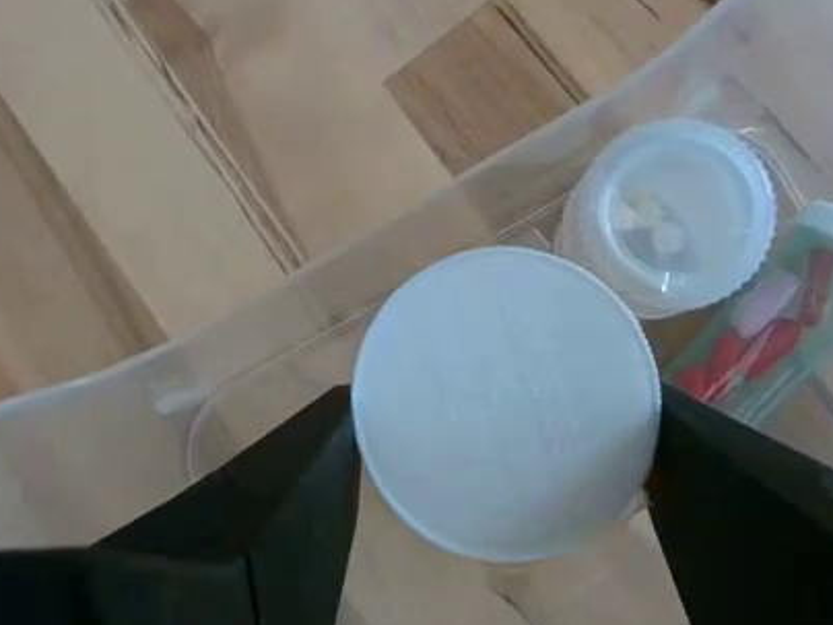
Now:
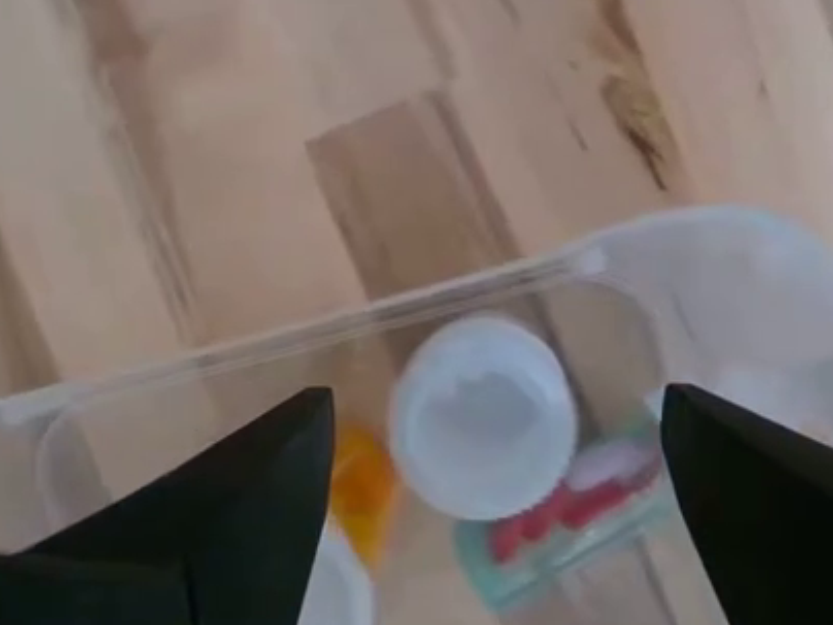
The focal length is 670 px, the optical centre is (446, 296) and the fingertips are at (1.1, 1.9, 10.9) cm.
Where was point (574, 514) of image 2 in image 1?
[751, 365]
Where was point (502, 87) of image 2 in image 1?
out of view
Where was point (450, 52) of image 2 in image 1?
out of view
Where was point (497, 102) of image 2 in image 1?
out of view
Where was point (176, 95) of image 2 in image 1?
[247, 74]
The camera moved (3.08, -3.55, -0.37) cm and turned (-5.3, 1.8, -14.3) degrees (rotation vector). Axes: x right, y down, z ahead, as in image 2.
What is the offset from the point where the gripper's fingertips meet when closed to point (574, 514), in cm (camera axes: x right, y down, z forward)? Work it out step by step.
In image 1: (751, 365)
Lens distortion: small
Corrected for the turn = (751, 365) rotated by (5.3, -1.8, 14.3) degrees = (705, 372)
Shift in y = 372 − 514 = -142 px
Pixels from centre = 372 − 296 = 76 px
Depth = (focal length × move down − pixels from centre × move ahead) / shift = (670 × (-3.55) − 76 × (-0.37)) / (-142) = (-2378.5 − (-28.12)) / (-142) = -2350.38 / (-142) = 16.6 cm
Right of the camera = (x − centre x) × depth / focal length = (574 − 446) × 16.6 / 670 = 3.2 cm
Down from the camera = (y − centre y) × depth / focal length = (514 − 296) × 16.6 / 670 = 5.4 cm
Offset = (right, down, depth) − fingertips = (3.2, 5.4, 16.6) − (1.1, 1.9, 10.9) = (2.1, 3.5, 5.7) cm
Between the fingers? no
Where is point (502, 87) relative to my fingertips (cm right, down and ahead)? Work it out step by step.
In image 1: out of view, so can't triangulate
Depth ≈ 16.9 cm
Right of the camera = (x − centre x) × depth / focal length = (502 − 446) × 16.9 / 670 = 1.4 cm
Down from the camera = (y − centre y) × depth / focal length = (87 − 296) × 16.9 / 670 = -5.3 cm
Offset = (right, down, depth) − fingertips = (1.4, -5.3, 16.9) − (1.1, 1.9, 10.9) = (0.3, -7.2, 6.0) cm
Between the fingers? no
